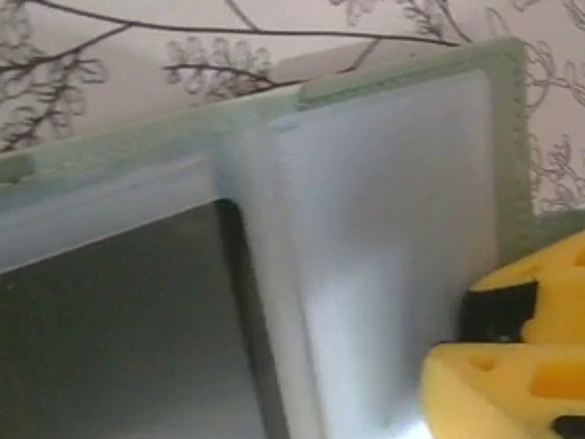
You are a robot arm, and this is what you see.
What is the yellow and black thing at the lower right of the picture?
a gripper's fingers
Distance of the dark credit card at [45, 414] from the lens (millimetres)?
about 101 millimetres
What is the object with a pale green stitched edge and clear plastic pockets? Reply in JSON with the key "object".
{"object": "card holder"}
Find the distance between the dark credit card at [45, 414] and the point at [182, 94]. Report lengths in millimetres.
about 49 millimetres
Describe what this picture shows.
A green stitched holder with clear plastic pockets and a dark card-like item in it lies on a pale surface with a branch and leaf pattern, next to yellow gripper fingers.
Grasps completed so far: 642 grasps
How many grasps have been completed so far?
So far, 642 grasps have been completed.
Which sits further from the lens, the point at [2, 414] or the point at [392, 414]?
the point at [392, 414]
